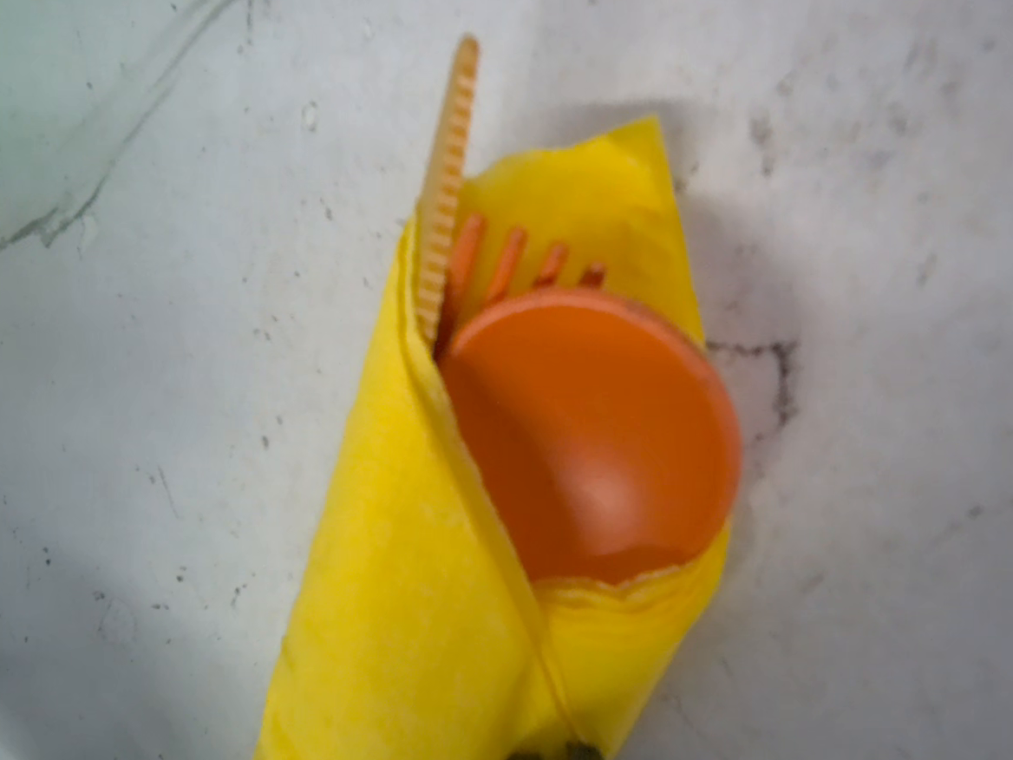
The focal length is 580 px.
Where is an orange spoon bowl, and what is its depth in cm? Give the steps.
Pixel: (595, 415)
Opposite edges: (549, 289), (652, 571)
Size in the image = sqrt((652 - 549)^2 + (571 - 289)^2) = 300 px
Actual size: about 3.7 cm
Distance from the camera = focal length * actual size / size in the image = 580 * 3.7 / 300 = 7.2 cm
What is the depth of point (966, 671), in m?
0.071
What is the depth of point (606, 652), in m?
0.078
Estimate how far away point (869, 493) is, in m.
0.073
